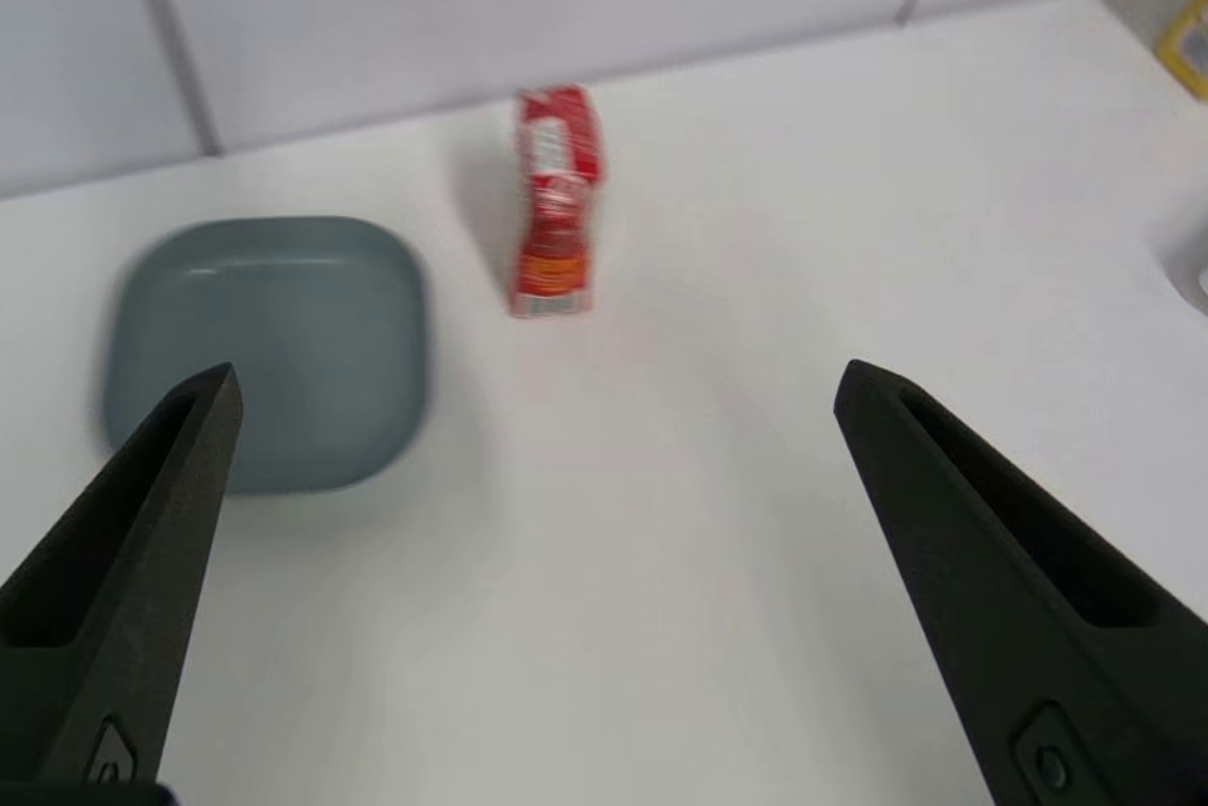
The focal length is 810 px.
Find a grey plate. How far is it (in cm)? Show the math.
Position in the image: (283, 296)
Opposite edges: (112, 355), (426, 355)
Size in the image = 426 - 112 = 314 px
Actual size ≈ 14.3 cm
Distance = focal length * actual size / size in the image = 810 * 14.3 / 314 = 36.9 cm
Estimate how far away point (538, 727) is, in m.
0.30
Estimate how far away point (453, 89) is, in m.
0.44
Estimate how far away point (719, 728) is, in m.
0.30
